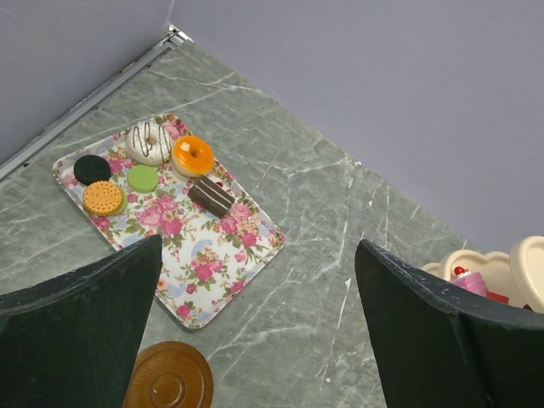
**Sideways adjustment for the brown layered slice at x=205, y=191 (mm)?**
Left: 96 mm

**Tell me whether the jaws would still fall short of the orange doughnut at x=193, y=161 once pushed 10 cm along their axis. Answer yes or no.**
Yes

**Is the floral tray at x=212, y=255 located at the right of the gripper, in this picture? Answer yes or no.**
No

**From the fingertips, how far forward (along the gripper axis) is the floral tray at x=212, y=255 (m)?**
Approximately 0.175 m

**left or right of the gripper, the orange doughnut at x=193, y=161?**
Left

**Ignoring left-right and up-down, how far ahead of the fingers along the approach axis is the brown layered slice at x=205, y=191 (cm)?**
Approximately 25.4 cm

